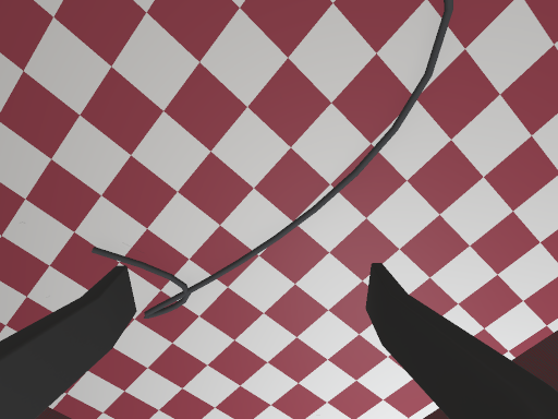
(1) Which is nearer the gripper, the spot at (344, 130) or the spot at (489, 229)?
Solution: Closest is the spot at (344, 130).
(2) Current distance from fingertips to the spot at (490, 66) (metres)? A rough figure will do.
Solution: approx 0.19 metres
